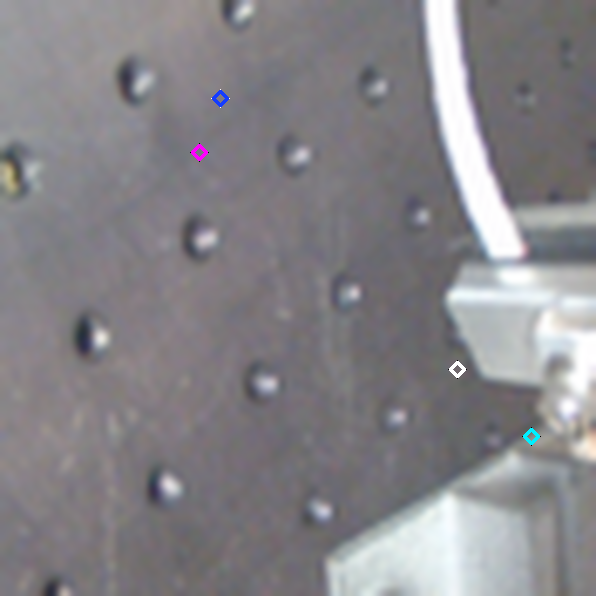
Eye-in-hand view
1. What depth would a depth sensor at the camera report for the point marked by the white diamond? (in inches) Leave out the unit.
6.6
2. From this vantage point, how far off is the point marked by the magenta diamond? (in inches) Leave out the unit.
5.1
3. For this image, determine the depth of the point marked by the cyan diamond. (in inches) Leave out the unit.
7.2
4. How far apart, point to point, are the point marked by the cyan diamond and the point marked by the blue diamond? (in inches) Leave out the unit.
4.3
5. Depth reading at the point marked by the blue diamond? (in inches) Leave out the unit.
5.1
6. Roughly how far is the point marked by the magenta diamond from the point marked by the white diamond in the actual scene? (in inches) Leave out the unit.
3.0
